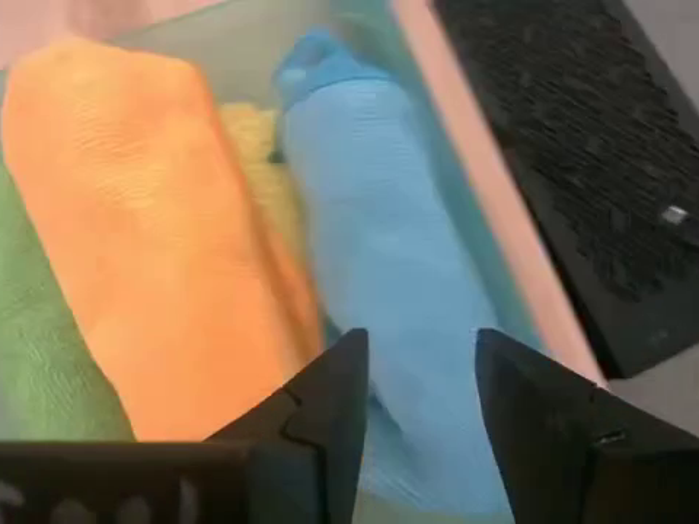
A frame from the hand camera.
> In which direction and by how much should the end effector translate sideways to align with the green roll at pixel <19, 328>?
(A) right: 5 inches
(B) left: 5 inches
B
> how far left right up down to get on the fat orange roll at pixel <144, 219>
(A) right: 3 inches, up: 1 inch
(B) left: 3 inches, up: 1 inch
B
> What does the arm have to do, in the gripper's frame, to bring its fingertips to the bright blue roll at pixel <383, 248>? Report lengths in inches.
left: 0 inches, up: 0 inches, forward: 2 inches
